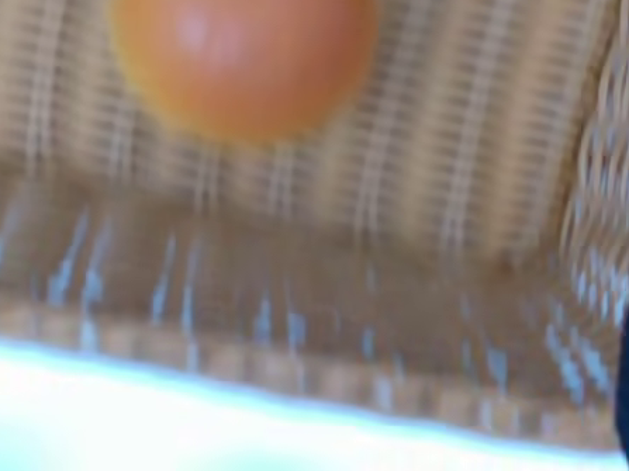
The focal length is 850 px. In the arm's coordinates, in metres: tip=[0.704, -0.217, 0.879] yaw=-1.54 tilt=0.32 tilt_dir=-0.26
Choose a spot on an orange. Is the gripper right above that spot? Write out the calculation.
Orange: pixel (245, 24)
Where the gripper would land: (240, 215)
Offset right in the image ≈ -0.001 m
Offset up in the image ≈ 0.050 m
Image right, in the arm's axes = (cos(yaw), sin(yaw)) = (cos(-1.54), sin(-1.54)) = (0.031, -1.000)
Image up, in the arm's axes = (-sin(yaw), cos(yaw)) = (1.000, 0.031)
Move = offset right × image right + offset up × image up = -0.001 × (0.031, -1.000) + 0.050 × (1.000, 0.031) = (0.050, 0.003) m
Goal = tip + move = (0.704, -0.217) + (0.050, 0.003) = (0.754, -0.214) m
Length of the move = √(0.050² + 0.003²) = 0.050 m
Lined up (within 0.02 m)? 0.050 ≥ 0.02, so no
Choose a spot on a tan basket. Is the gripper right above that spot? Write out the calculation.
Tan basket: pixel (436, 259)
Where the gripper would land: (240, 215)
Offset right in the image ≈ 0.056 m
Offset up in the image ≈ -0.015 m
Image right, in the arm's axes = (cos(yaw), sin(yaw)) = (cos(-1.54), sin(-1.54)) = (0.031, -1.000)
Image up, in the arm's axes = (-sin(yaw), cos(yaw)) = (1.000, 0.031)
Move = offset right × image right + offset up × image up = 0.056 × (0.031, -1.000) + (-0.015) × (1.000, 0.031) = (-0.013, -0.056) m
Goal = tip + move = (0.704, -0.217) + (-0.013, -0.056) = (0.691, -0.273) m
Length of the move = √((-0.013)² + (-0.056)²) = 0.057 m
Lined up (within 0.02 m)? 0.057 ≥ 0.02, so no
